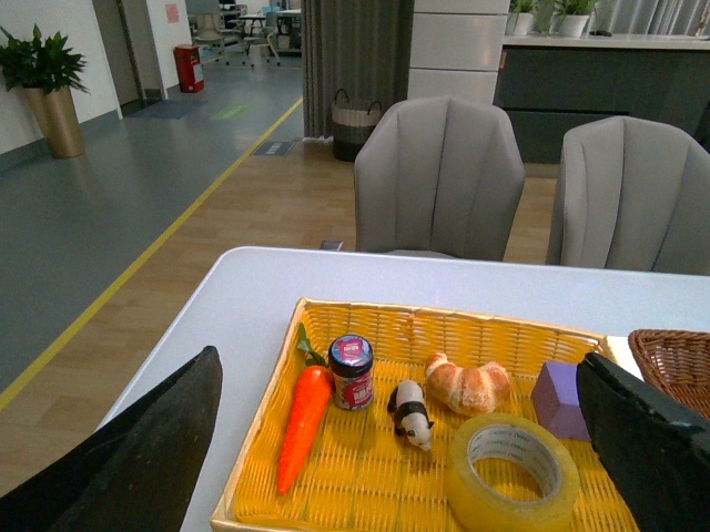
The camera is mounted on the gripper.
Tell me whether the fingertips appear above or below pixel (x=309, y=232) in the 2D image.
below

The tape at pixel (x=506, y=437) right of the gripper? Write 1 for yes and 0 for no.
1

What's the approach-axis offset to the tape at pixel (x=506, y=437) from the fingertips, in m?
0.215

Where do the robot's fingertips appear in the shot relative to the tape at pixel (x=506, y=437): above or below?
above

